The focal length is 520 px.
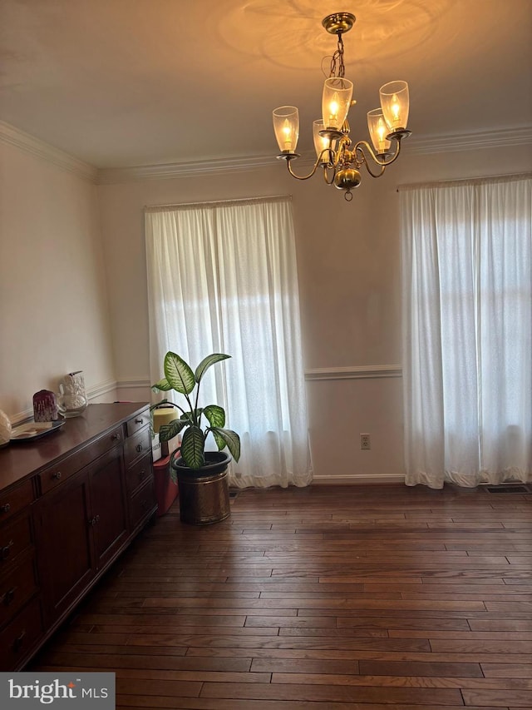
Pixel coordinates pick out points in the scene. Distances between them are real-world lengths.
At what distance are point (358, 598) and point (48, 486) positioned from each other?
162 cm

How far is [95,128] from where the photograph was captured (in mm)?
3154

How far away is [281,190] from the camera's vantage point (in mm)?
3975

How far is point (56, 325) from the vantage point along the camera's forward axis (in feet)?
11.3

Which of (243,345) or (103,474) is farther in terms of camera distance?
(243,345)

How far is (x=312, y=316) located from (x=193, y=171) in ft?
4.80

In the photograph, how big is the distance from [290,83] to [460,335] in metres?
2.13

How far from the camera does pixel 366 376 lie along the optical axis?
4.07 meters

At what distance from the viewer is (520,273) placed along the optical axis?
373 centimetres

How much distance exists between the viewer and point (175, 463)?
3652 millimetres

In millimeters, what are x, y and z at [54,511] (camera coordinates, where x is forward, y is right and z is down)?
(2395, -978, 723)

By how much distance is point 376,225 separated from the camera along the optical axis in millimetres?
3930

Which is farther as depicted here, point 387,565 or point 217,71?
point 387,565

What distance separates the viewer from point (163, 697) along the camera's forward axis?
6.81 feet

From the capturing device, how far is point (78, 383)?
3383 mm

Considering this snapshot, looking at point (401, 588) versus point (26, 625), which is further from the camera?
point (401, 588)

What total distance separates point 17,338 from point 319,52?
2236 millimetres

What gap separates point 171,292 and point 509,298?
2.54 meters

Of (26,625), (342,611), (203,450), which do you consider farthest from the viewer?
(203,450)

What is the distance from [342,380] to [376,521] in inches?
43.5

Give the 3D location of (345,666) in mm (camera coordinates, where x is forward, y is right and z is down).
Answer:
(2178, 334, 1308)

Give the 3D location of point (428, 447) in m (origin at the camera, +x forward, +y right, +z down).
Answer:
(3.95, 1.24, 0.70)

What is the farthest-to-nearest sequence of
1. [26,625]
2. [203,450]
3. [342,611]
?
[203,450] > [342,611] > [26,625]
